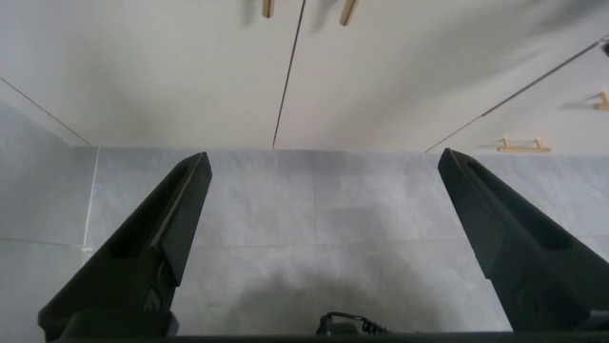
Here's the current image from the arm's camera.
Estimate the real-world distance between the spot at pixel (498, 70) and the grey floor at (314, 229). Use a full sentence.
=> The distance from the spot at pixel (498, 70) to the grey floor at (314, 229) is 52.4 centimetres.
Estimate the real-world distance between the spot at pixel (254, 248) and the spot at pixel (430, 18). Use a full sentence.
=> The distance from the spot at pixel (254, 248) to the spot at pixel (430, 18) is 60.8 centimetres.
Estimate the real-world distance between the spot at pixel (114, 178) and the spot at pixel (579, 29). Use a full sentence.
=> The distance from the spot at pixel (114, 178) to the spot at pixel (579, 29) is 84.6 centimetres.
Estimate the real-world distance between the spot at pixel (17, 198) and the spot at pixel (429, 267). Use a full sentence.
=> The distance from the spot at pixel (17, 198) to the spot at pixel (429, 267) is 89.7 centimetres.
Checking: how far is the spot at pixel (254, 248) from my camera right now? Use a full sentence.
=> From the viewpoint of this photo, the spot at pixel (254, 248) is 74.6 centimetres away.
